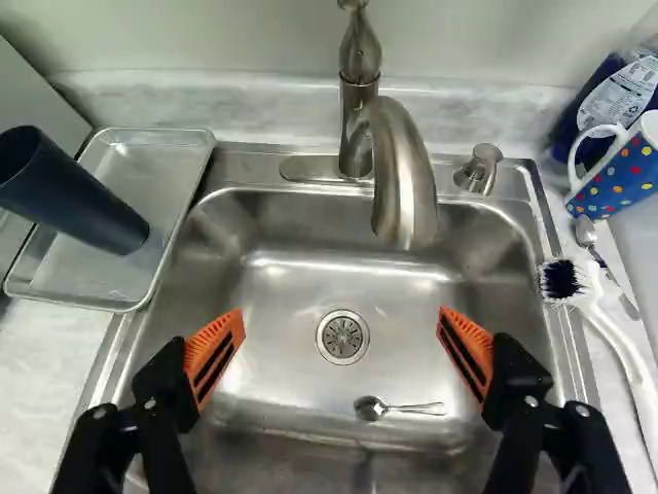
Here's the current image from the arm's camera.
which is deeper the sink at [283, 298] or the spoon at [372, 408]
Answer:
The sink
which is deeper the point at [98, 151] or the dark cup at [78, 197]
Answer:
The point at [98, 151]
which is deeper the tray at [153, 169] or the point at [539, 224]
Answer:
The tray at [153, 169]
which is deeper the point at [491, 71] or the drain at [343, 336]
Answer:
The drain at [343, 336]
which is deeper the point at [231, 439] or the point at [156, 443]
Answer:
The point at [231, 439]
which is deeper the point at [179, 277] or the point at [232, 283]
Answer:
The point at [232, 283]
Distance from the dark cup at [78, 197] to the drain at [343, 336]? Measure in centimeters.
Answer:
46.6 cm
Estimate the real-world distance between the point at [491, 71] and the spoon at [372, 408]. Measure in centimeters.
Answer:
59.5 cm
